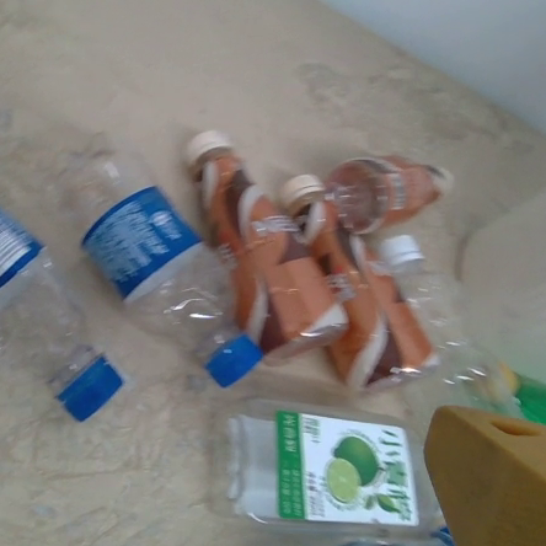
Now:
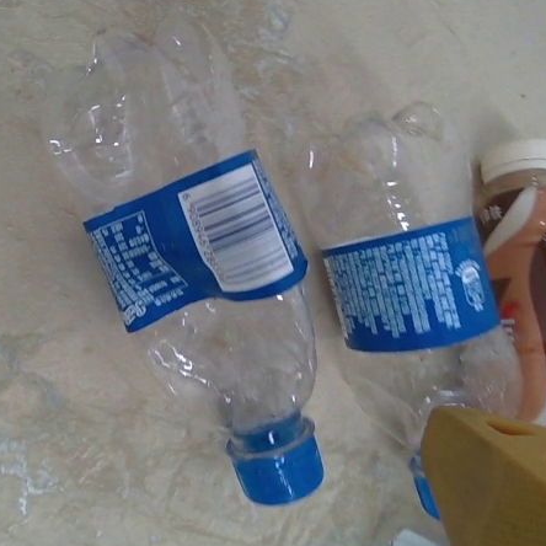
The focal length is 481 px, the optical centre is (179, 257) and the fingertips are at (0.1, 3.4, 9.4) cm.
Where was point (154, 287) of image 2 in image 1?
out of view
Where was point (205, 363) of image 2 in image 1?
[13, 342]
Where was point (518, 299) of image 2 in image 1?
[225, 228]
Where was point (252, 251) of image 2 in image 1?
out of view
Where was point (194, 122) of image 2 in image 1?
out of view
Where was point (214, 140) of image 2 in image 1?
out of view
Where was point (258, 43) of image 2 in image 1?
out of view
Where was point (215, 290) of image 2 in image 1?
out of view
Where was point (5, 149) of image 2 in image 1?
out of view
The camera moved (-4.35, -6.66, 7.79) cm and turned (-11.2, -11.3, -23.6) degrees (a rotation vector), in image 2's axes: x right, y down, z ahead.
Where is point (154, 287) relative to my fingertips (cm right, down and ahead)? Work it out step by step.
Same point in image 1: out of view, so can't triangulate
Depth by eye ≈ 15.1 cm
Right of the camera = (x - centre x) * depth / focal length = (154 - 179) * 15.1 / 481 = -0.8 cm
Down from the camera = (y - centre y) * depth / focal length = (287 - 257) * 15.1 / 481 = 0.9 cm
From the fingertips = (right, down, depth) - fingertips = (-0.8, 0.9, 15.1) - (0.1, 3.4, 9.4) = (-0.9, -2.5, 5.7) cm
Is that point where the fingertips would close? no
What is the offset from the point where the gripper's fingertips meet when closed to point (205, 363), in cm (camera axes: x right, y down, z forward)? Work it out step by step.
Same point in image 1: (13, 342)
Lens distortion: small
With the camera's turn undone = (13, 342) rotated by (11.2, 11.3, 23.6) degrees = (112, 197)
Disparity in y = 197 - 363 = -166 px
Pixels from centre = 197 - 257 = -60 px
Depth = (focal length * move down - pixels from centre * move ahead) / disparity = (481 * (-6.66) - (-60) * 7.79) / (-166) = (-3203.46 - (-467.4)) / (-166) = -2736.06 / (-166) = 16.5 cm
Right of the camera = (x - centre x) * depth / focal length = (205 - 179) * 16.5 / 481 = 0.9 cm
Down from the camera = (y - centre y) * depth / focal length = (363 - 257) * 16.5 / 481 = 3.6 cm
From the fingertips = (right, down, depth) - fingertips = (0.9, 3.6, 16.5) - (0.1, 3.4, 9.4) = (0.8, 0.2, 7.1) cm
Is that point where the fingertips would close? no
